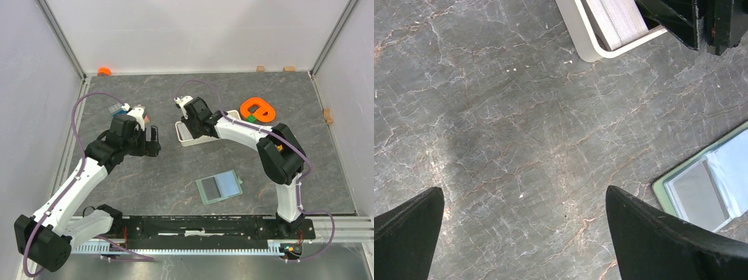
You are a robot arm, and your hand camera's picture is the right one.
tool tip to the dark card at [697, 196] ... 0.28 m
